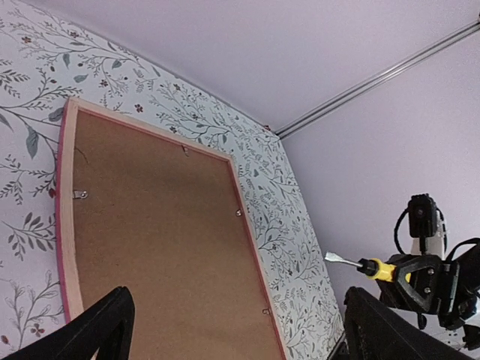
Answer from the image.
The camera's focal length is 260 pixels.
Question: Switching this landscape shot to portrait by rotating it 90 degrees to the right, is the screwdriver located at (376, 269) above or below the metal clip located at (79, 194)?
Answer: Below

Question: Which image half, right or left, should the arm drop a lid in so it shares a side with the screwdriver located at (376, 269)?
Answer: Right

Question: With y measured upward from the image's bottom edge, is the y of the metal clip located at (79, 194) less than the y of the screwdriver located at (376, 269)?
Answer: No

